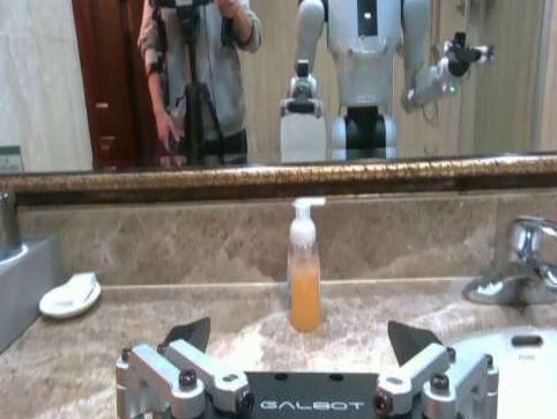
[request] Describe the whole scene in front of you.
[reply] You are facing a marble-look washroom counter with a pump bottle, a small white dish, a chrome tap and part of a white basin. Above it is a mirror with a gold-toned frame, reflecting a robot and a person beside a tripod. Your gripper is visible at the bottom of the view.
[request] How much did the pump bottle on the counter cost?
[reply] Can't tell from the photo.
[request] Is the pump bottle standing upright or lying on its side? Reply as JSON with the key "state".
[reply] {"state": "upright"}
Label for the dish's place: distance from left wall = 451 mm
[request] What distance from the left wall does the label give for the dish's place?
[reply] 451 mm
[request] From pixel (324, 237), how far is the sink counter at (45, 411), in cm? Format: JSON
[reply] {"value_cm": 47.2}
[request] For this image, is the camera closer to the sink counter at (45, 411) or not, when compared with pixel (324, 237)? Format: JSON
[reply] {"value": true}
